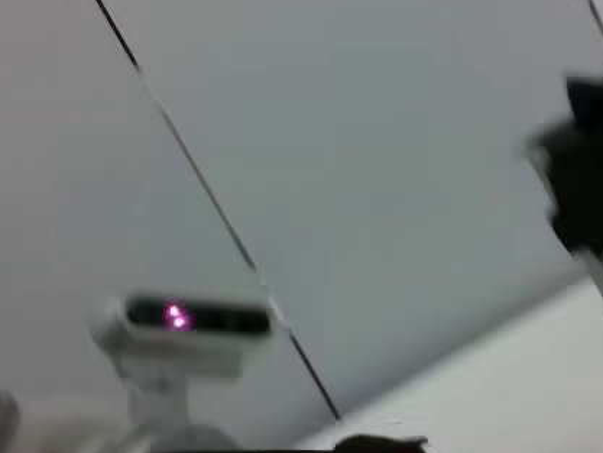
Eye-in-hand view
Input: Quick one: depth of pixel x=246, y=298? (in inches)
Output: about 32.0in
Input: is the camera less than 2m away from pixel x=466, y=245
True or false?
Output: true
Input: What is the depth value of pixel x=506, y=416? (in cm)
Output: about 62.7cm
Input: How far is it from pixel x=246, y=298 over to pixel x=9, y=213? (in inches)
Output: about 8.6in
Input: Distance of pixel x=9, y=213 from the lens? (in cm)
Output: about 76.9cm
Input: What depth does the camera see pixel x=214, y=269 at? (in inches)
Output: about 31.7in
